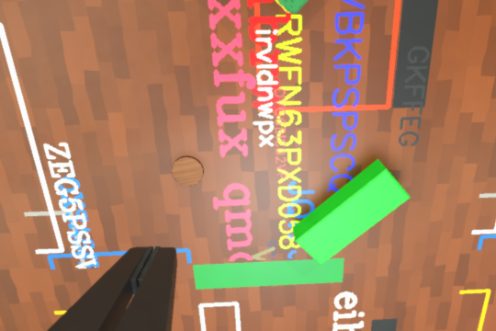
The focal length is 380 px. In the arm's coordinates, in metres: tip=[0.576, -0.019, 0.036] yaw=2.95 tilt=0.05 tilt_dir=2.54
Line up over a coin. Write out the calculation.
Coin: pixel (187, 170)
Going straight down, the gripper lands at: (195, 156)
Offset right in the picture ≈ -0.005 m
Offset up in the picture ≈ -0.009 m
Picture right, in the arm's axes = (cos(yaw), sin(yaw)) = (cos(2.95), sin(2.95)) = (-0.982, 0.190)
Picture up, in the arm's axes = (-sin(yaw), cos(yaw)) = (-0.190, -0.982)
Move = offset right × picture right + offset up × picture up = -0.005 × (-0.982, 0.190) + (-0.009) × (-0.190, -0.982) = (0.007, 0.008) m
Goal = tip + move = (0.576, -0.019) + (0.007, 0.008) = (0.583, -0.011) m
Length of the move = √(0.007² + 0.008²) = 0.011 m
Lined up before moving (within 0.02 m)? 0.011 < 0.02, so yes
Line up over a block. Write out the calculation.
Block: pixel (349, 212)
Going straight down, the gripper lands at: (195, 156)
Offset right in the picture ≈ 0.097 m
Offset up in the picture ≈ -0.032 m
Picture right, in the arm's axes = (cos(yaw), sin(yaw)) = (cos(2.95), sin(2.95)) = (-0.982, 0.190)
Picture up, in the arm's axes = (-sin(yaw), cos(yaw)) = (-0.190, -0.982)
Move = offset right × picture right + offset up × picture up = 0.097 × (-0.982, 0.190) + (-0.032) × (-0.190, -0.982) = (-0.089, 0.050) m
Goal = tip + move = (0.576, -0.019) + (-0.089, 0.050) = (0.487, 0.031) m
Length of the move = √((-0.089)² + 0.050²) = 0.102 m
Lined up before moving (within 0.02 m)? 0.102 ≥ 0.02, so no
